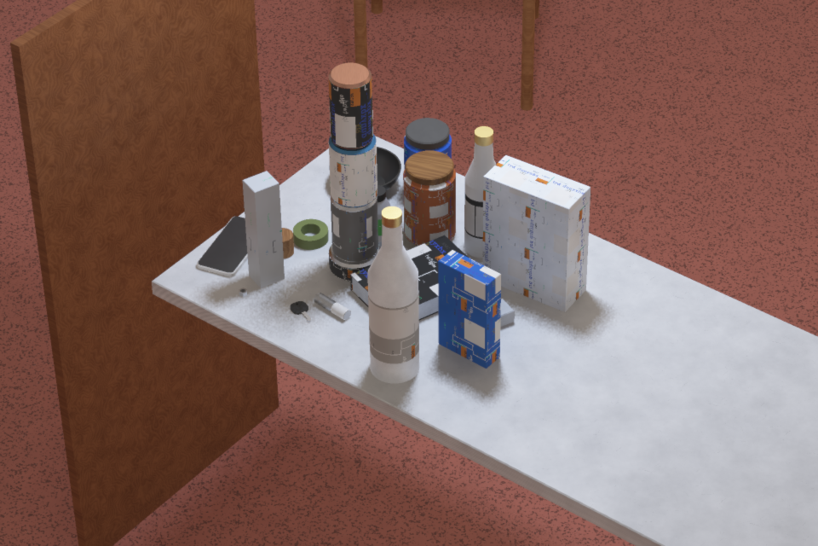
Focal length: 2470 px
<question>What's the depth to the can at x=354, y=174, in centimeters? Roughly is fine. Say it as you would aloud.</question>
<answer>Three hundred eighty-four centimetres</answer>
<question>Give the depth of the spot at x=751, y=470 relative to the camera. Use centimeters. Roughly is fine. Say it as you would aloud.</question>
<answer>Three hundred sixty-three centimetres</answer>
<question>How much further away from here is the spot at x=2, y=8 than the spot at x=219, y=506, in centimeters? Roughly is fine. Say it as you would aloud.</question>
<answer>One hundred thirty-four centimetres</answer>
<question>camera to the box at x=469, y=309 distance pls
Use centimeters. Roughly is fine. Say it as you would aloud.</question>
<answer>Three hundred seventy-six centimetres</answer>
